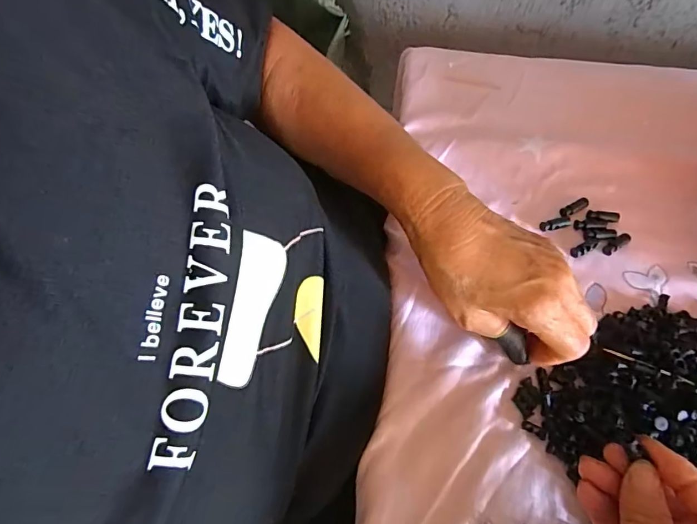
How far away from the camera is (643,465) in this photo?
22.0 cm

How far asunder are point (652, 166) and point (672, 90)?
0.11 meters

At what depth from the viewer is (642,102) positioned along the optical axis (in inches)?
17.05

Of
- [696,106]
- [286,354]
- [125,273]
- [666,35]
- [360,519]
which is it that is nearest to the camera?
[125,273]

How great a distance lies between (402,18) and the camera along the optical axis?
711 millimetres

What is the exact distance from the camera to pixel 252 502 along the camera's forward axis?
0.23 metres

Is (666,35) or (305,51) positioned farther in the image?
(666,35)

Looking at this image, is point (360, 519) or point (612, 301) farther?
point (612, 301)

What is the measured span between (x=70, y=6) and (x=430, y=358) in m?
0.28

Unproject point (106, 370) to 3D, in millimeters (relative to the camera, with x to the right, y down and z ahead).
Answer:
(-96, 43, 172)

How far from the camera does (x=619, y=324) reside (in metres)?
0.32

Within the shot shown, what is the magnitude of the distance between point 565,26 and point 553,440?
657 mm

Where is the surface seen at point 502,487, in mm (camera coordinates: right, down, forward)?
(100, 146, 277)

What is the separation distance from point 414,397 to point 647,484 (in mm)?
134

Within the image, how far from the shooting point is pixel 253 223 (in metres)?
0.23

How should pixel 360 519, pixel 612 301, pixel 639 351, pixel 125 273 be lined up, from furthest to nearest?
pixel 612 301, pixel 639 351, pixel 360 519, pixel 125 273

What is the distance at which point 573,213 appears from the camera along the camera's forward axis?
36.5cm

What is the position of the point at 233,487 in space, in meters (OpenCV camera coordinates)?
(-0.057, 0.112, 0.213)

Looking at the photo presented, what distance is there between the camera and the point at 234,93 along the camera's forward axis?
30.6 cm

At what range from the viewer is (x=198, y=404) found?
0.19 m

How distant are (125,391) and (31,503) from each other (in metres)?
0.05

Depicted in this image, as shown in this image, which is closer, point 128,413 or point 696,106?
point 128,413

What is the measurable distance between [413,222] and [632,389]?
0.19m
